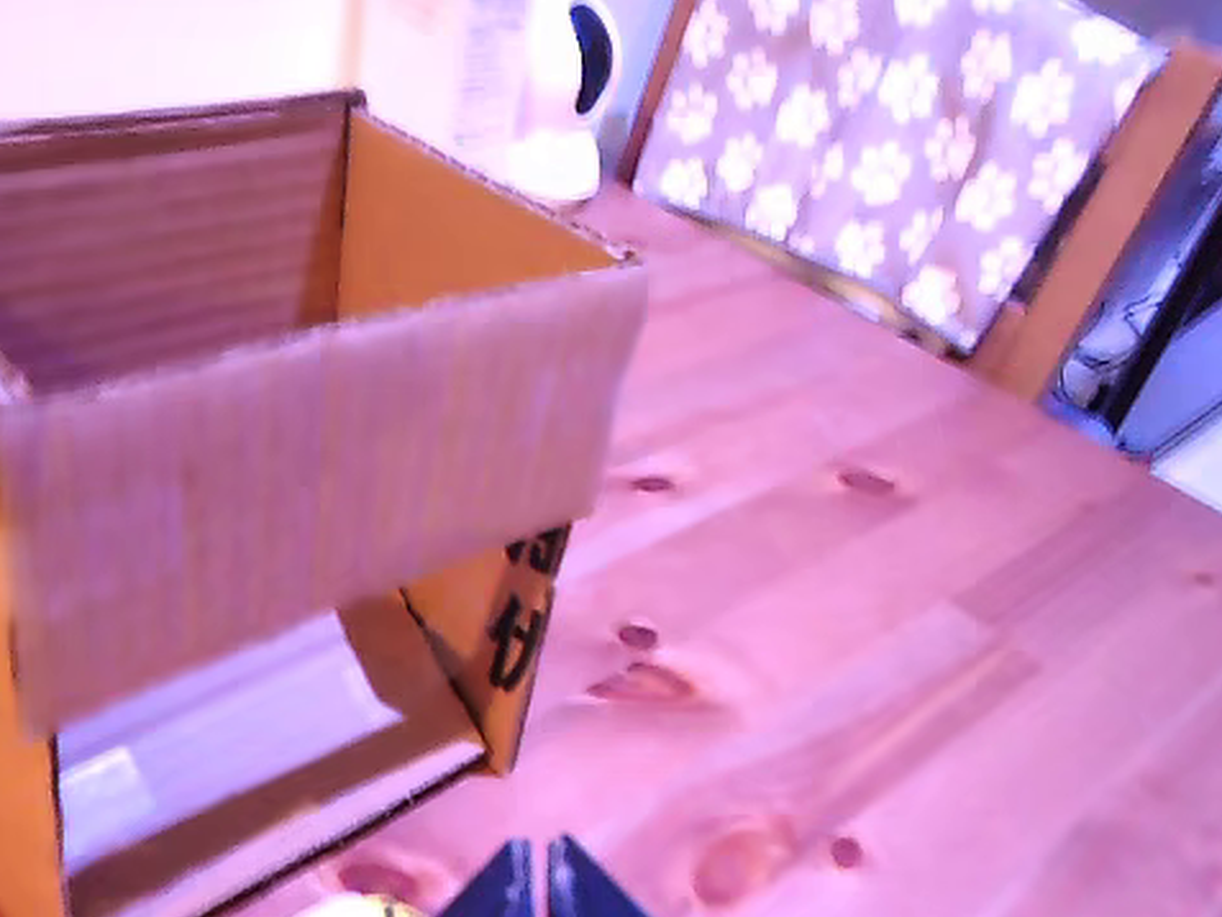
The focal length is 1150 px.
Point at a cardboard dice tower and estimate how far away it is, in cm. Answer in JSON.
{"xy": [213, 411], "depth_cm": 20.0}
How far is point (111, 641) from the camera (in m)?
0.218
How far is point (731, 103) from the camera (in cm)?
72.3
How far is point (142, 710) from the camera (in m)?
0.344
